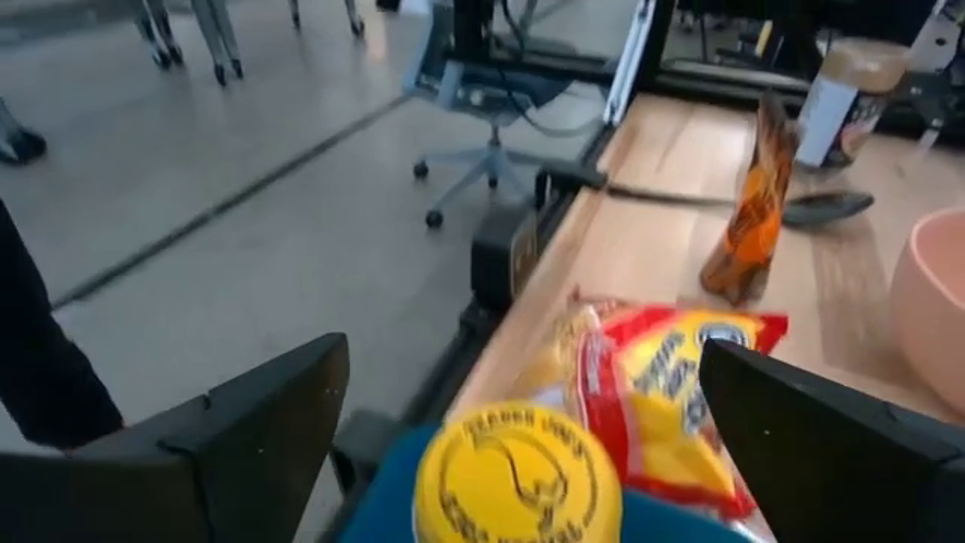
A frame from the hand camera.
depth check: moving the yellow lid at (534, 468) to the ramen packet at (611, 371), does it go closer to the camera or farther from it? farther
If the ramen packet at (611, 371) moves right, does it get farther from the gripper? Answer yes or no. yes
